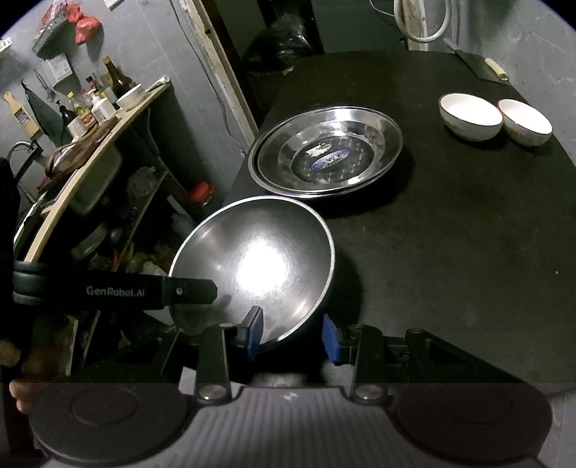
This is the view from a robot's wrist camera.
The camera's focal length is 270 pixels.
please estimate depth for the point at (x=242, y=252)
206 millimetres

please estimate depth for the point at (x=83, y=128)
872 millimetres

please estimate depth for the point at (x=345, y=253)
229 millimetres

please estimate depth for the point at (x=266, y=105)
1813 millimetres

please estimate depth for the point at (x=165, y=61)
785 millimetres

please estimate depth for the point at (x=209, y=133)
1112 millimetres

